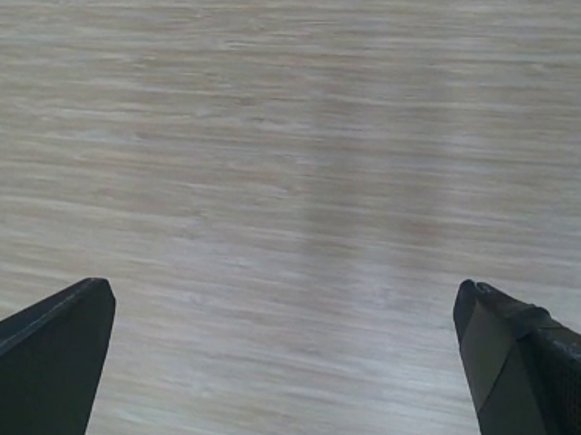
Prompt: Give me the direct distance from the spot at x=24, y=240 to the spot at x=33, y=340.
[1] 0.454 m
[2] 0.281 m
Response: [2] 0.281 m

Prompt: Give me the direct distance from the spot at x=572, y=192 to the spot at x=209, y=248.
[1] 0.182 m
[2] 0.107 m
[3] 0.063 m
[4] 0.037 m
Response: [1] 0.182 m

Prompt: Give me the direct distance from the spot at x=556, y=292 to the spot at x=97, y=167.
[1] 0.141 m
[2] 0.250 m
[3] 0.442 m
[4] 0.784 m
Response: [2] 0.250 m

Prompt: Where along the depth axis is the spot at x=556, y=292, counting from the camera?
[1] 1.154 m
[2] 0.568 m
[3] 0.279 m
Response: [3] 0.279 m

